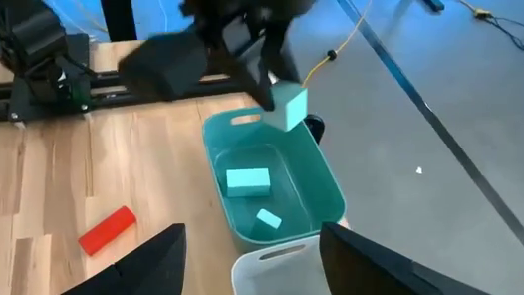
Input: Is the gripper's right side, from the camera's view, the side facing the red block at pixel (104, 233)?
Output: no
Input: If pixels are streamed from the bottom row upward, does the light teal block at pixel (247, 180) arrive before the red block at pixel (104, 233)?
Output: no
Input: Which side of the light teal block at pixel (247, 180), left or right in the camera view, faces away from the red block at pixel (104, 233)?
Output: right
